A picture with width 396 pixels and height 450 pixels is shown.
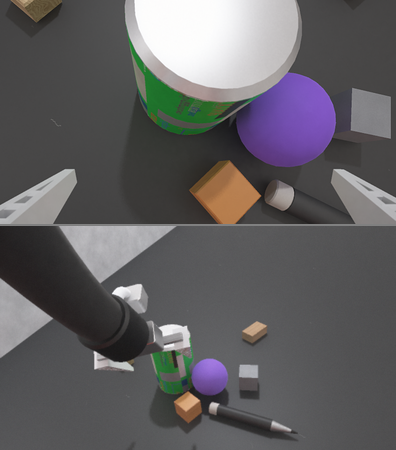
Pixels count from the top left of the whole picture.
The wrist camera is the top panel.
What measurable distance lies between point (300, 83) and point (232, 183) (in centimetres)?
7.5

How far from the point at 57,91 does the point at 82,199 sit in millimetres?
79

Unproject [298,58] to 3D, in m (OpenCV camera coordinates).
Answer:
(0.088, -0.047, 0.234)

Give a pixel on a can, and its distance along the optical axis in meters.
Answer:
(208, 56), 0.100 meters

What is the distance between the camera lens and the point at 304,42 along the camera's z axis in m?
0.24

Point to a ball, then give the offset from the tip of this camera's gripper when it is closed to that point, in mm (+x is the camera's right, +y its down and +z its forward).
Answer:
(288, 122), offset (50, -17, 58)

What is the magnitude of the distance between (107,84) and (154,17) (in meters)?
0.12

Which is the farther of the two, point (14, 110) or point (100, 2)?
point (100, 2)

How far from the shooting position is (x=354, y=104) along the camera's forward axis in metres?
0.20

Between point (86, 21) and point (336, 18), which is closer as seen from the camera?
point (86, 21)

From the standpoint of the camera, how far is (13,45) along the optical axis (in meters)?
0.20

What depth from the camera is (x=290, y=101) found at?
0.15 meters

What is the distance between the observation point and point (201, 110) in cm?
11.6

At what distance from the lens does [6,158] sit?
18.1 cm

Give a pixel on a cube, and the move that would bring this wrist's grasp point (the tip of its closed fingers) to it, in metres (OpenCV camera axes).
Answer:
[225,193], offset (0.016, 0.029, 0.074)

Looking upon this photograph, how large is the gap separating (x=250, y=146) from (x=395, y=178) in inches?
5.76

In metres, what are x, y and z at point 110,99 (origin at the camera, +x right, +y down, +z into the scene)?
(-0.065, -0.009, 0.200)

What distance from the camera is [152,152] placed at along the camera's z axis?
19.7 centimetres

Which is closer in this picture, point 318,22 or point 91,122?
point 91,122

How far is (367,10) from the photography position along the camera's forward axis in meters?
0.26
